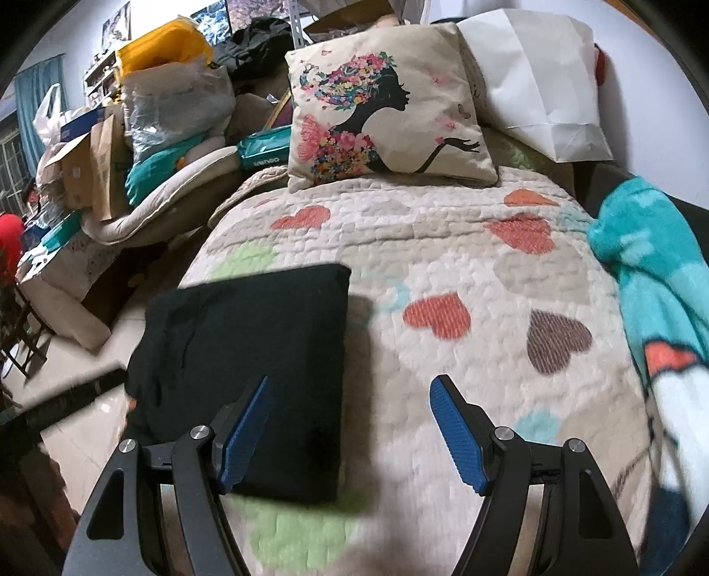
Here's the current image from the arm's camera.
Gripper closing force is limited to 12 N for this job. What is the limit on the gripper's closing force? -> The closing force is limited to 12 N.
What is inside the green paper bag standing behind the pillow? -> The bag is white, and its contents aren't visible.
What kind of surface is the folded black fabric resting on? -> It is resting on a bed with a quilted cover.
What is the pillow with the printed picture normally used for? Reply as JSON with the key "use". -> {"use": "resting or supporting the head or back"}
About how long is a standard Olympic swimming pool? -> An Olympic swimming pool is 50 metres long.
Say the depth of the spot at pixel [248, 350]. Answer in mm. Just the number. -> 177
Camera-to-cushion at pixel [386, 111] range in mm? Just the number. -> 359
